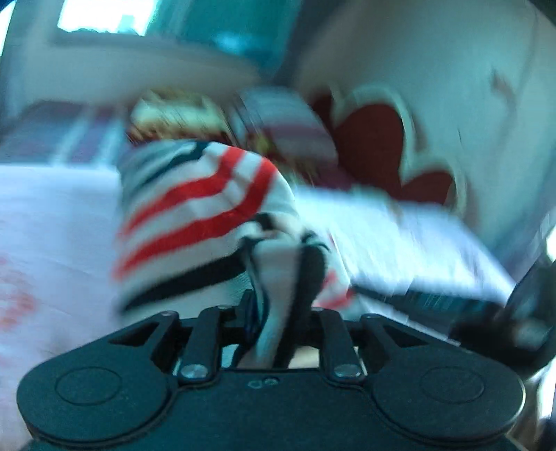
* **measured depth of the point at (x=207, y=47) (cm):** 131.9
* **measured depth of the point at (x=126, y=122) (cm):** 111.1
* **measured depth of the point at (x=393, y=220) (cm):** 61.7
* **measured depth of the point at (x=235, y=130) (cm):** 136.3
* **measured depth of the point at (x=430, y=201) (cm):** 110.2
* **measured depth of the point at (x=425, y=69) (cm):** 105.8
